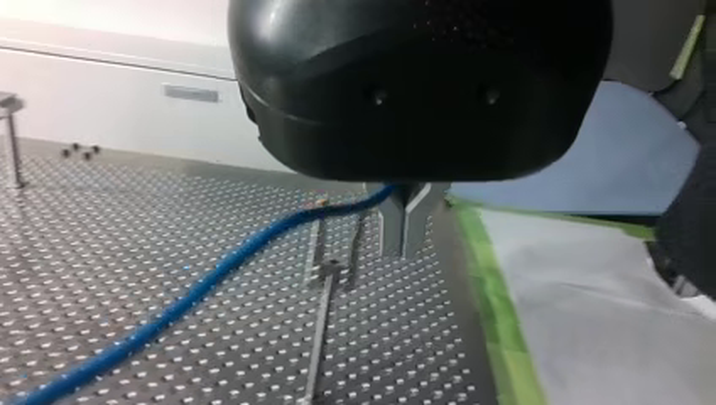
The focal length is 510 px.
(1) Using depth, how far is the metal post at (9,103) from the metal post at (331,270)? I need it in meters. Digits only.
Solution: 0.452
